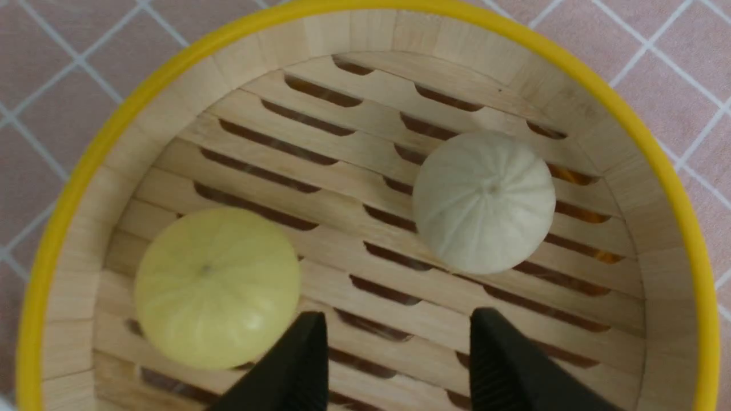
- Tell me: the spot at pixel (x=642, y=88) or the spot at pixel (x=585, y=145), which is nearer the camera?
- It looks like the spot at pixel (x=585, y=145) is nearer.
- camera to the spot at pixel (x=477, y=96) distance pls
- Around 22.2 centimeters.
- what is distance of the spot at pixel (x=124, y=113) to the camera
- About 17.9 centimeters from the camera.
